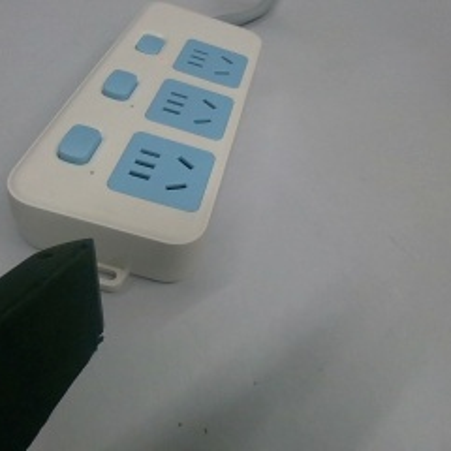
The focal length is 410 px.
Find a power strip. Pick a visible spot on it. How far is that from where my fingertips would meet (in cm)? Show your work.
Where the fingertips would meet: pixel (296, 252), depth ~ 11.4 cm
Power strip: pixel (115, 177), depth ~ 15.2 cm
Forward = object depth - fingertip depth = 15.2 - 11.4 = 3.8 cm
Right of the fingertips ~ -6.4 cm
Down from the fingertips ~ -2.5 cm
Straight-line distance = sqrt(forward**2 + right**2 + down**2) = sqrt(3.8**2 + (-6.4)**2 + (-2.5)**2) = 7.9 cm
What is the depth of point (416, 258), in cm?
21.0
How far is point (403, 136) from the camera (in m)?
0.275
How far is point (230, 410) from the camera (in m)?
0.142
